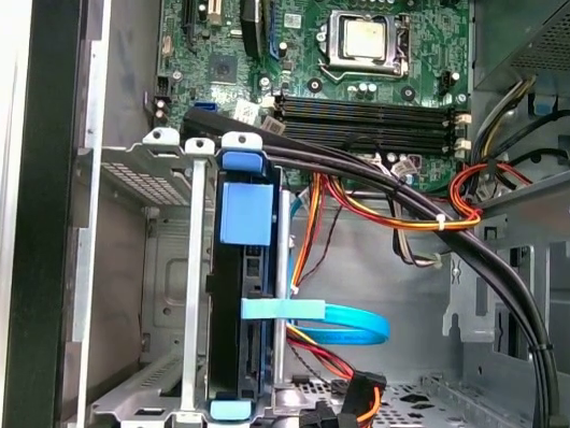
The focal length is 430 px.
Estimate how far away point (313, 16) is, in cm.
33.4
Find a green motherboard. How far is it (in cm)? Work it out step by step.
Location: (208, 69)
Endpoints: (158, 63), (467, 63)
Size in pixels = 467 - 158 = 309 px
Real size: about 24.5 cm
Depth = focal length * real size / size in pixels = 430 * 24.5 / 309 = 34.1 cm
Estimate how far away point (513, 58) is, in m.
0.30
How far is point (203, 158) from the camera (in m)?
0.18
